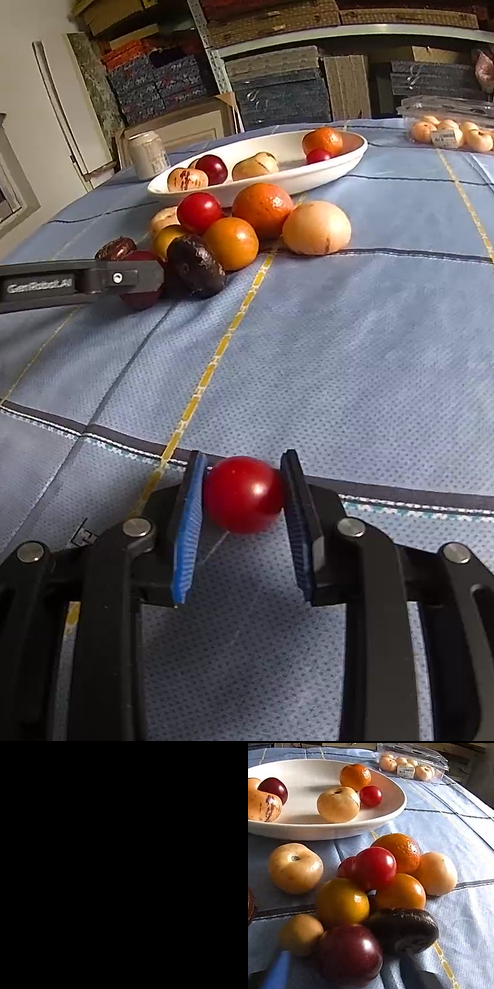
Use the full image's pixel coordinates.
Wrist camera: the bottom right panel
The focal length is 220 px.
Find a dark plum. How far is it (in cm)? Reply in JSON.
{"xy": [349, 955], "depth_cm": 11.4}
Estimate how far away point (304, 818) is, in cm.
24.4
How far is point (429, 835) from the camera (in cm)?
27.5
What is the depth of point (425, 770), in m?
0.440
